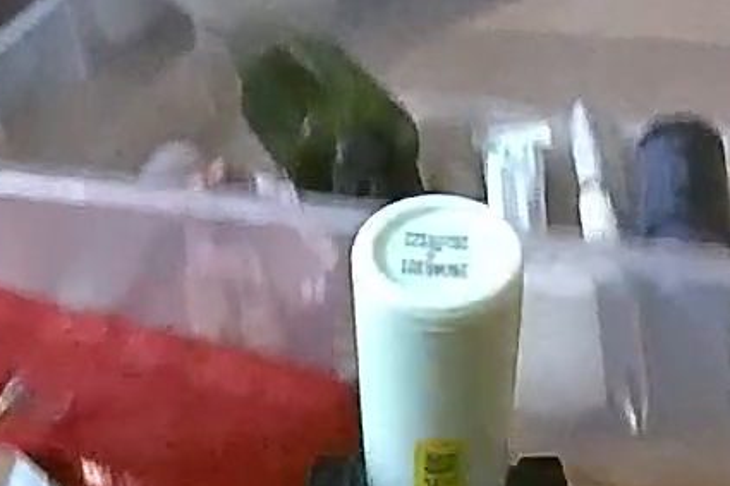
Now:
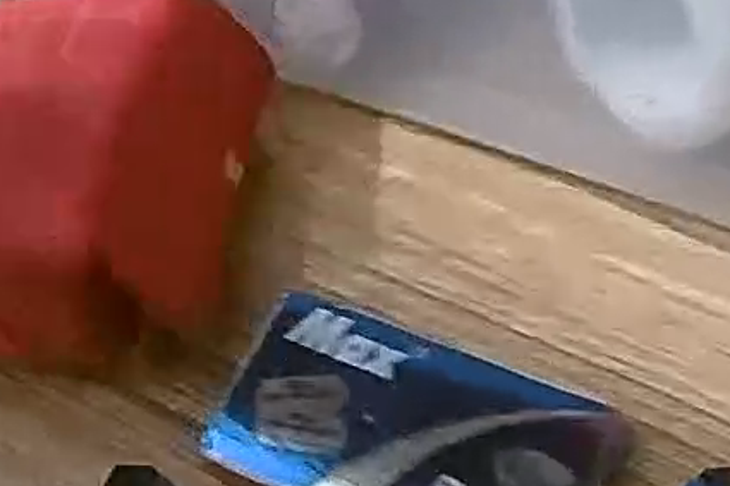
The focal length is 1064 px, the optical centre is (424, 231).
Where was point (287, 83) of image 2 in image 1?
[290, 415]
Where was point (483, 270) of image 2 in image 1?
out of view
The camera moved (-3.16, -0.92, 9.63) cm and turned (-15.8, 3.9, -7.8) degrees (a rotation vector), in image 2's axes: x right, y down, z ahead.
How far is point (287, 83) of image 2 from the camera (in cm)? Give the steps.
In image 1: (290, 415)
Lens distortion: small
Corrected for the turn = (290, 415) rotated by (15.8, -3.9, 7.8) degrees = (213, 96)
Shift in x = 213 - 287 = -74 px
Pixels from centre = 213 - 424 = -211 px
Depth = (focal length * move right - pixels from centre * move ahead) / shift = (1064 * (-3.16) - (-211) * 9.63) / (-74) = (-3362.24 - (-2031.93)) / (-74) = -1330.31 / (-74) = 18.0 cm
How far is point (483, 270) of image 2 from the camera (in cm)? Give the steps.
In image 1: out of view, so can't triangulate
Depth by eye: about 15.3 cm
